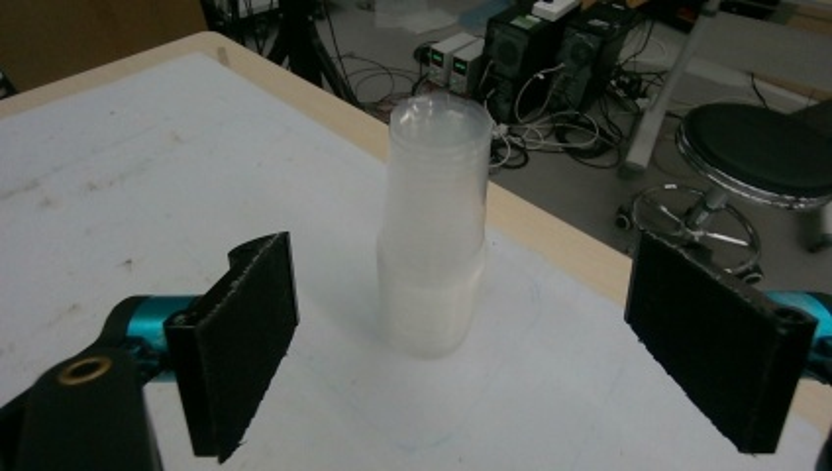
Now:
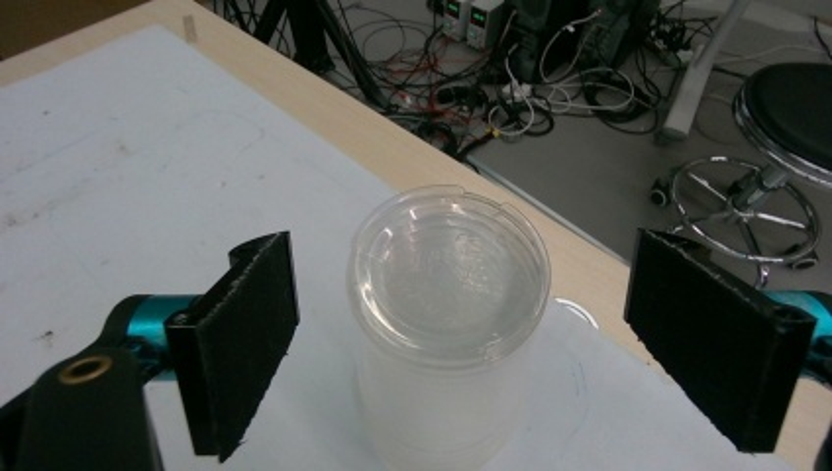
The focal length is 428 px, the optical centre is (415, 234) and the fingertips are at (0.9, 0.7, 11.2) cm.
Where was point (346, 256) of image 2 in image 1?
[360, 218]
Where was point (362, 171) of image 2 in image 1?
[369, 157]
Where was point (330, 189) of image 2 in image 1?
[345, 169]
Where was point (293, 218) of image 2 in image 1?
[317, 188]
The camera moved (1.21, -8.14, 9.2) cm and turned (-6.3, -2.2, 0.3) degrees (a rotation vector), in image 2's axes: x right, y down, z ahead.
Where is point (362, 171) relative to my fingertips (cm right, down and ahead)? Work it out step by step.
In image 1: (369, 157)
Lens distortion: small
With the camera's turn undone = (369, 157) rotated by (6.3, 2.2, -0.3) degrees = (384, 108)
Shift in y = 108 - 171 = -63 px
Pixels from centre = 108 - 234 = -126 px
Depth = (focal length * move down - pixels from centre * move ahead) / shift = (428 * (-8.14) - (-126) * 9.2) / (-63) = (-3483.92 - (-1159.2)) / (-63) = -2324.72 / (-63) = 36.9 cm
Right of the camera = (x - centre x) * depth / focal length = (362 - 415) * 36.9 / 428 = -4.6 cm
Down from the camera = (y - centre y) * depth / focal length = (171 - 234) * 36.9 / 428 = -5.4 cm
Offset = (right, down, depth) - fingertips = (-4.6, -5.4, 36.9) - (0.9, 0.7, 11.2) = (-5.5, -6.1, 25.7) cm
Is that point where the fingertips would close? no
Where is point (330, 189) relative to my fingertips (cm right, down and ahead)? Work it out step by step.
In image 1: (345, 169)
Lens distortion: small
With the camera's turn undone = (345, 169) rotated by (6.3, 2.2, -0.3) degrees = (360, 121)
Shift in y = 121 - 189 = -68 px
Pixels from centre = 121 - 234 = -113 px
Depth = (focal length * move down - pixels from centre * move ahead) / shift = (428 * (-8.14) - (-113) * 9.2) / (-68) = (-3483.92 - (-1039.6)) / (-68) = -2444.32 / (-68) = 35.9 cm
Right of the camera = (x - centre x) * depth / focal length = (330 - 415) * 35.9 / 428 = -7.1 cm
Down from the camera = (y - centre y) * depth / focal length = (189 - 234) * 35.9 / 428 = -3.8 cm
Offset = (right, down, depth) - fingertips = (-7.1, -3.8, 35.9) - (0.9, 0.7, 11.2) = (-8.0, -4.5, 24.7) cm
Is that point where the fingertips would close? no
